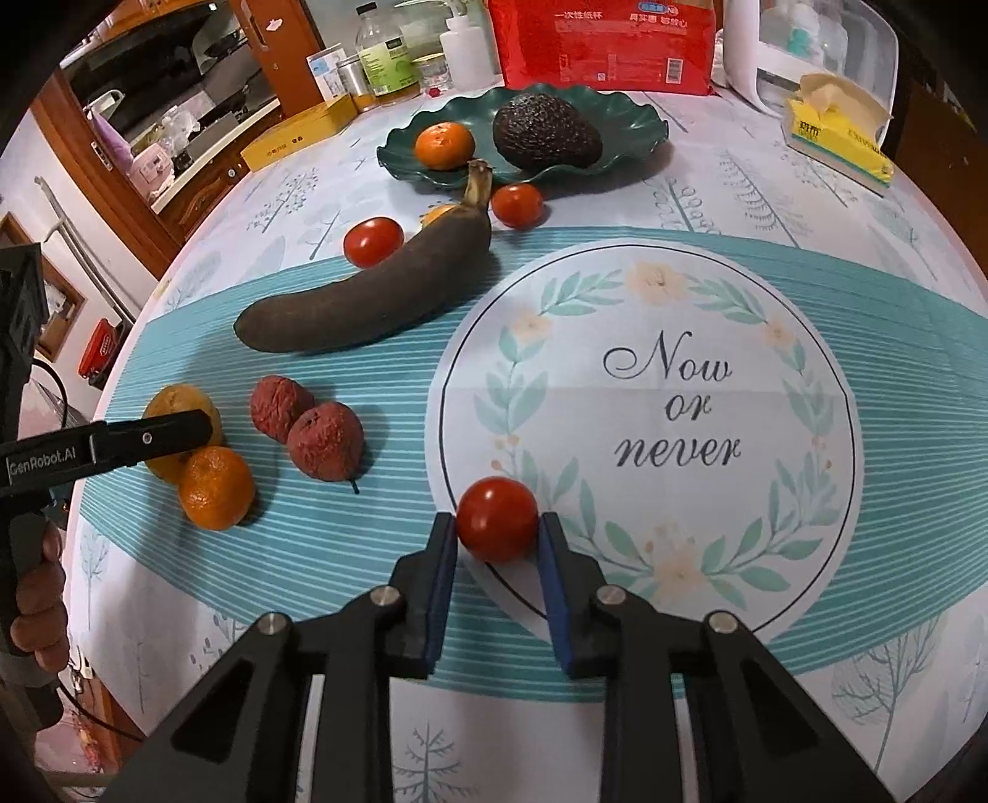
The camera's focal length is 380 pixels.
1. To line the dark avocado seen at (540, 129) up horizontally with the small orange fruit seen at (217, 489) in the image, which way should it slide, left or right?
left
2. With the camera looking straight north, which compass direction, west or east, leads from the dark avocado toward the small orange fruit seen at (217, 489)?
west
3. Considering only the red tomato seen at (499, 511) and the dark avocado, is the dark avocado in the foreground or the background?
the background
